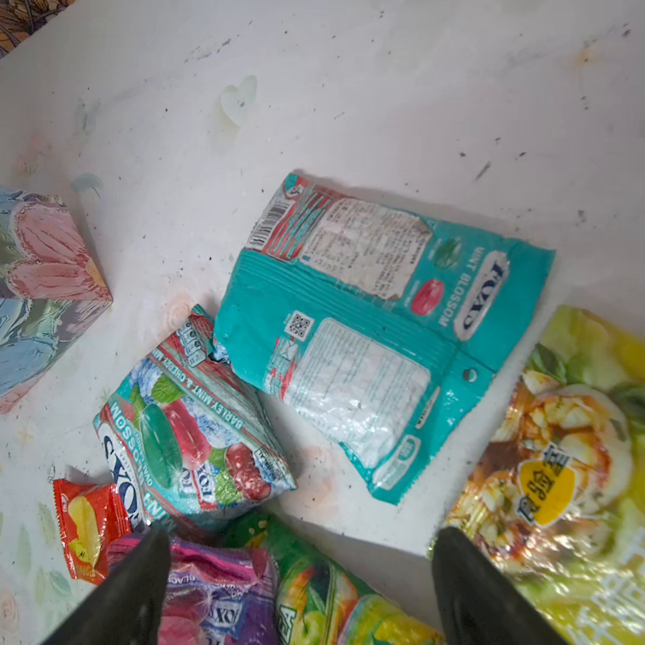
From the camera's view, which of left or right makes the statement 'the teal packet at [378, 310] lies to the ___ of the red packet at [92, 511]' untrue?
Left
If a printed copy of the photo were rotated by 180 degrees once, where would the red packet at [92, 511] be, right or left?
Right
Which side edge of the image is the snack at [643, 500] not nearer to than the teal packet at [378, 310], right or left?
Left
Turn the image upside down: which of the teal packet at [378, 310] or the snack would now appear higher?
The snack
